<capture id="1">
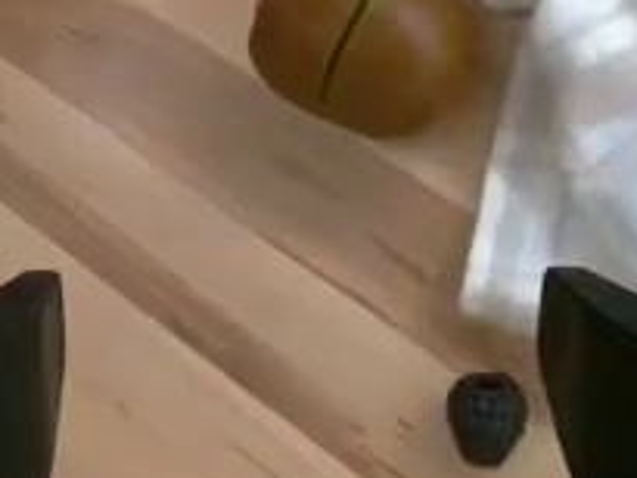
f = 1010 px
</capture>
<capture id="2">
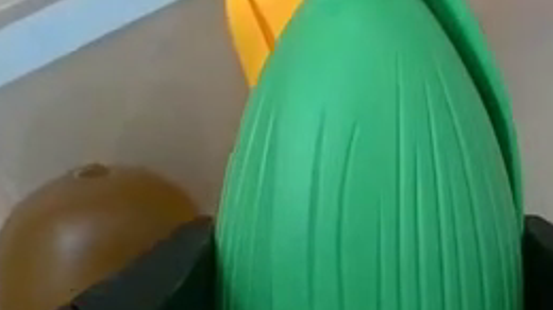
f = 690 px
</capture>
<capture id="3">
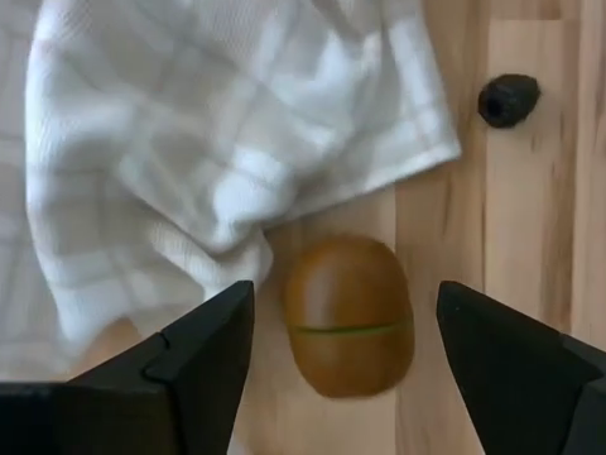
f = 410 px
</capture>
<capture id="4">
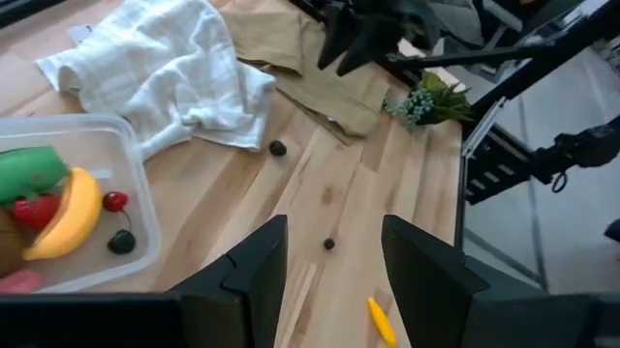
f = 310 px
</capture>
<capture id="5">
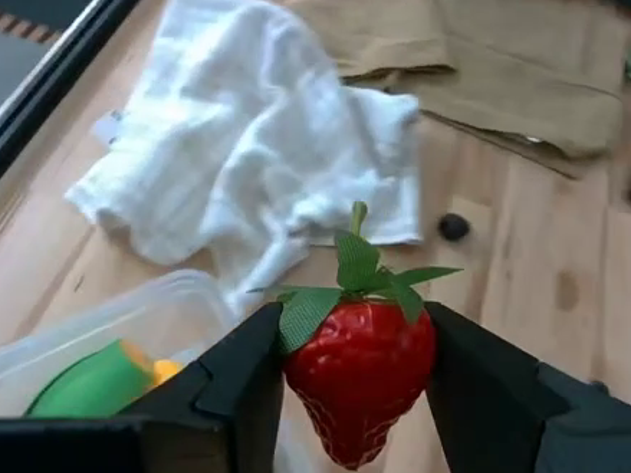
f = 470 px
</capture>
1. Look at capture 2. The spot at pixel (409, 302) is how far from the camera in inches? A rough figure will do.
3 in.
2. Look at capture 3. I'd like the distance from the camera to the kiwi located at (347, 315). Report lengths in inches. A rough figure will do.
6 in.
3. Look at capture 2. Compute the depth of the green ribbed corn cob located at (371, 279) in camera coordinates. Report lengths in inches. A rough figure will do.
3 in.
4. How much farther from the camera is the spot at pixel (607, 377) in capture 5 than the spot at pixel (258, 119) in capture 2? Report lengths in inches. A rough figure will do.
10 in.
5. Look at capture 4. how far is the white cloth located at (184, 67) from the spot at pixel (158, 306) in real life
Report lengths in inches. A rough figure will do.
18 in.
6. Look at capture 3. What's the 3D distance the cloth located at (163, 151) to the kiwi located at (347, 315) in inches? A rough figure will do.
4 in.
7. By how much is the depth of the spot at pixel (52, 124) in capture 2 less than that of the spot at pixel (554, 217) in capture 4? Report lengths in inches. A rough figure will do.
101 in.
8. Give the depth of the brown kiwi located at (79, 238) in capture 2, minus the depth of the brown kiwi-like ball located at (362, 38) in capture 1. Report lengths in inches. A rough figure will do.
-6 in.
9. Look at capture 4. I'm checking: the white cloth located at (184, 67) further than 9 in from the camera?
Yes.
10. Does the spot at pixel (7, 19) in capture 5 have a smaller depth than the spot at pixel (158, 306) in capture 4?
No.
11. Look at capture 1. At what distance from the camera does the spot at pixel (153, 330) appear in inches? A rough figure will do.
13 in.
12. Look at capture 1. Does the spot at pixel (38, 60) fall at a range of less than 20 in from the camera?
Yes.
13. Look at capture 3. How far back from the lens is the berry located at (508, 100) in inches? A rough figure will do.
7 in.
